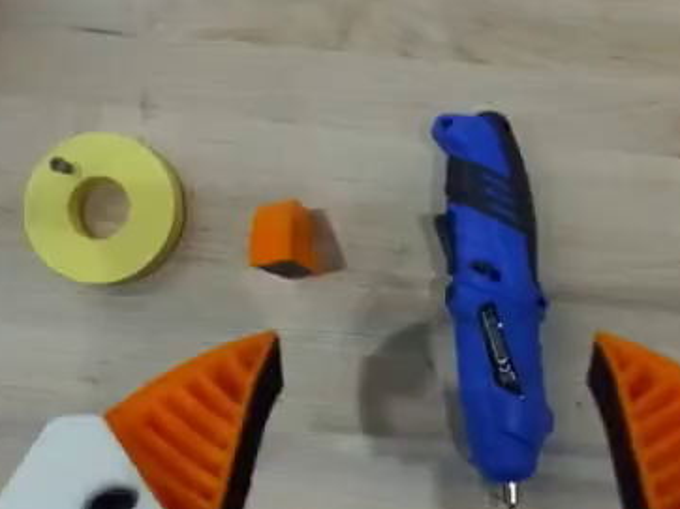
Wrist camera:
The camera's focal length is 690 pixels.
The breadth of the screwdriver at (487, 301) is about 2 inches.
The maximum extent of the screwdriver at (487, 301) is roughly 8 inches.
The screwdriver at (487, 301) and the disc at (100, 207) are 9 inches apart.
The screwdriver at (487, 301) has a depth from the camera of 15 inches.
